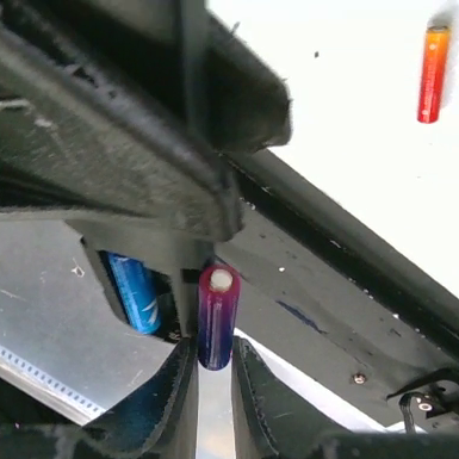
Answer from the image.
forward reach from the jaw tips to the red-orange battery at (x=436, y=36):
0.14 m
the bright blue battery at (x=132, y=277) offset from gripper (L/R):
0.02 m to the left
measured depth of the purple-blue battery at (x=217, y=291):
0.12 m
